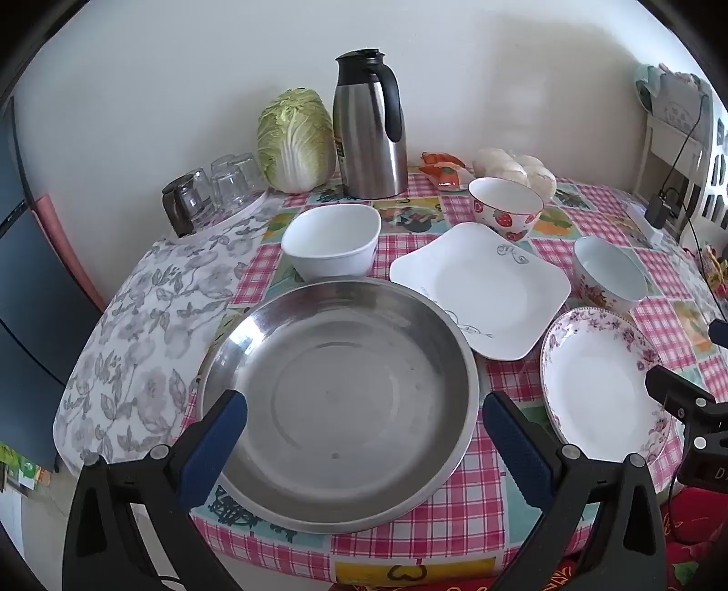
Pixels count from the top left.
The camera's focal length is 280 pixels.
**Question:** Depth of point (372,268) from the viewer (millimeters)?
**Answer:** 339 mm

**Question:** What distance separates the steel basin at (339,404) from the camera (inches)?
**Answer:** 9 in

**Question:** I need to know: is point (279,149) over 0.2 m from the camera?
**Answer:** Yes

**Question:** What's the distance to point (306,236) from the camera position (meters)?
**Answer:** 0.34 m

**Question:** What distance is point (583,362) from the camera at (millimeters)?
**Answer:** 210 mm

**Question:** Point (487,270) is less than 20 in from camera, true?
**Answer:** Yes

